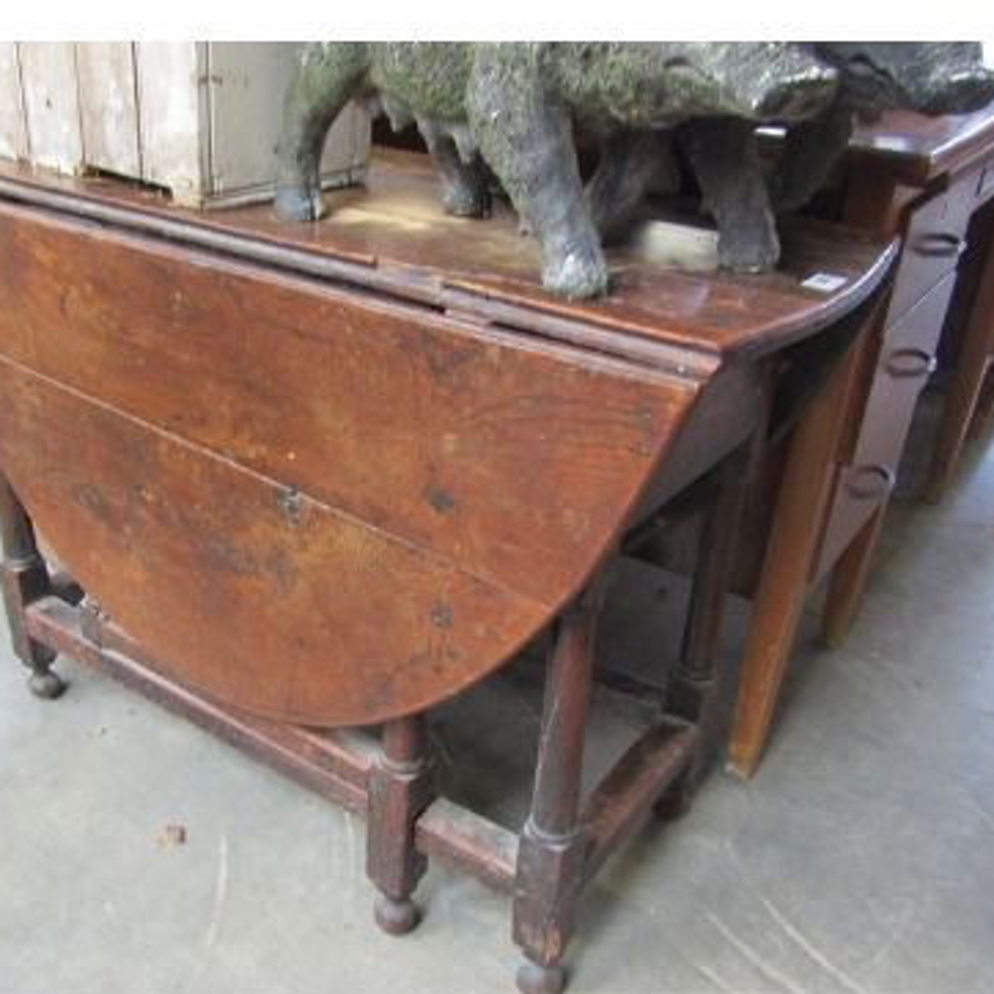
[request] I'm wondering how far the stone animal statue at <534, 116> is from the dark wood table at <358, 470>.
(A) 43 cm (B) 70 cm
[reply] (A)
